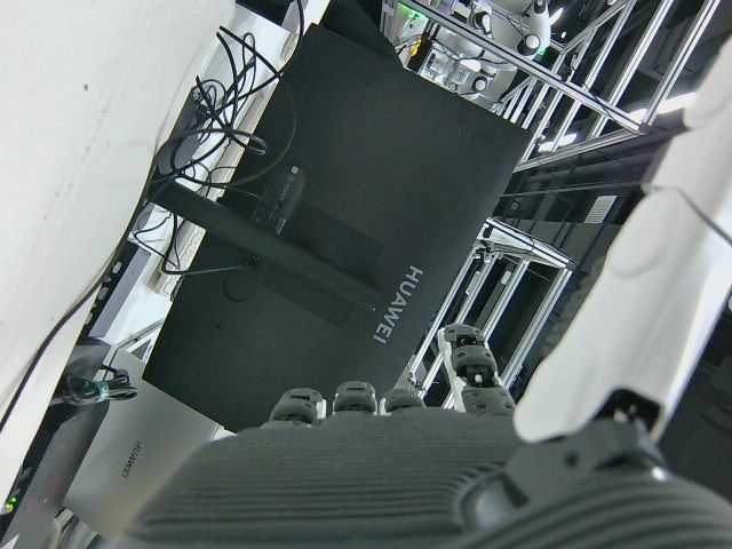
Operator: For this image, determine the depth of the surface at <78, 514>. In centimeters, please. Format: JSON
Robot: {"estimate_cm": 92.9}
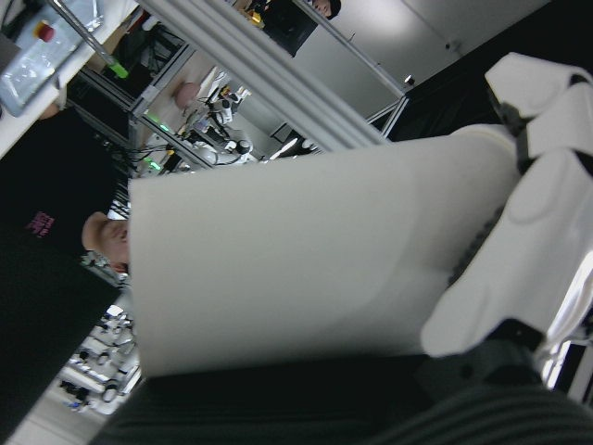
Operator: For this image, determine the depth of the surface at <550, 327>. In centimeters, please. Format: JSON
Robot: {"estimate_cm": 9.1}
